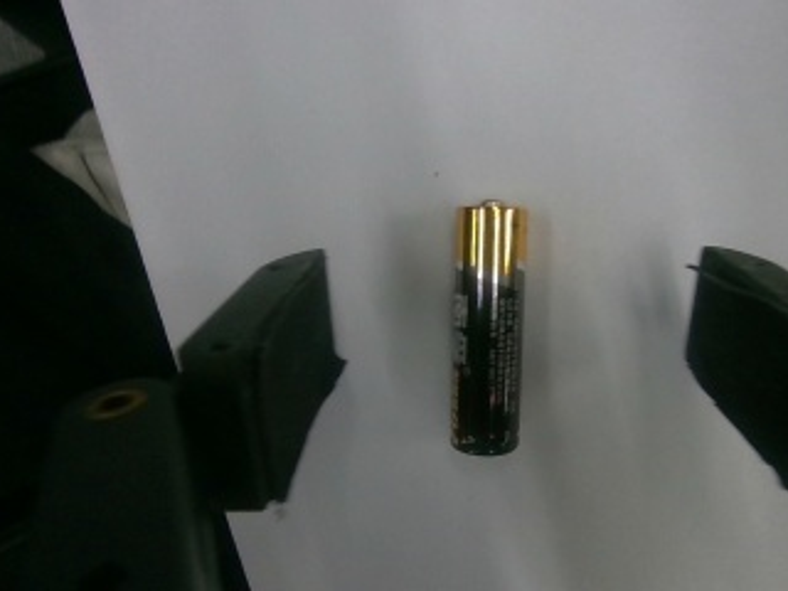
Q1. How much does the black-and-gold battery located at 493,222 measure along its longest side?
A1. Based on the photo, the length of the black-and-gold battery located at 493,222 is estimated at 50 millimetres.

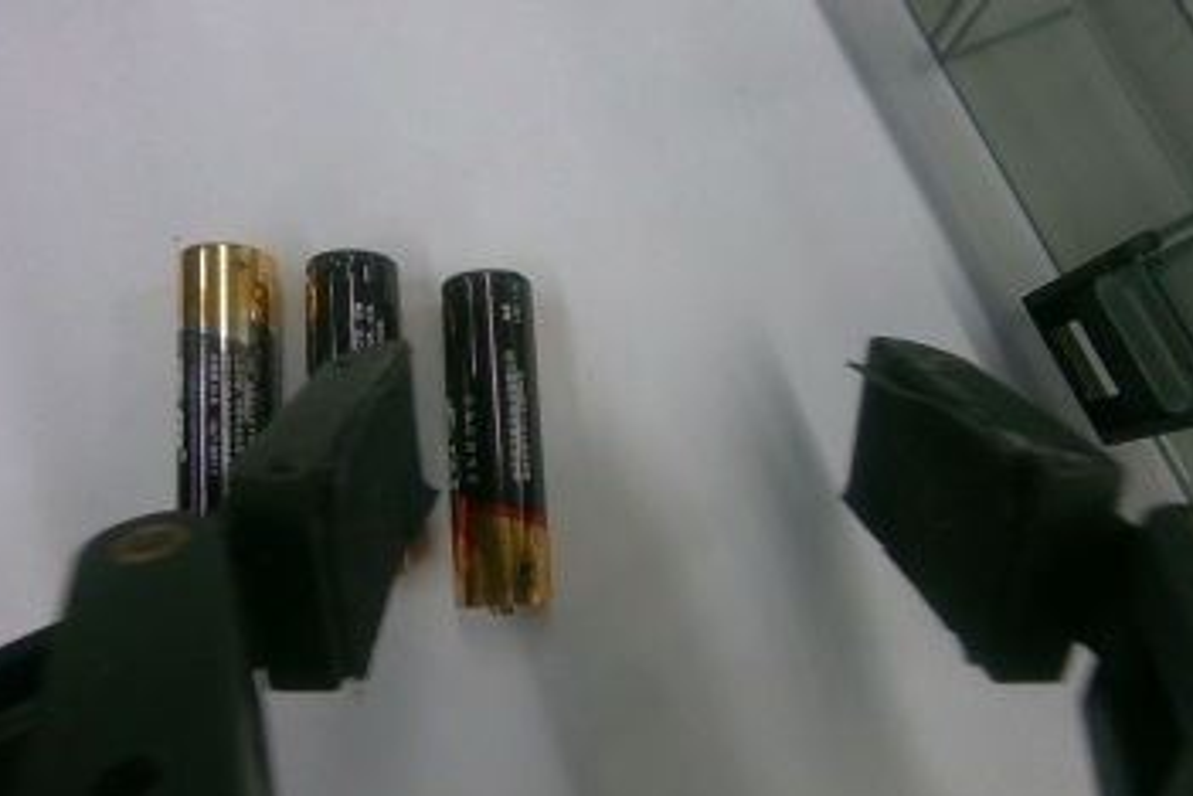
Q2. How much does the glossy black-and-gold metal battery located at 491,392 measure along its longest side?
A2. Based on the photo, the length of the glossy black-and-gold metal battery located at 491,392 is estimated at 49 millimetres.

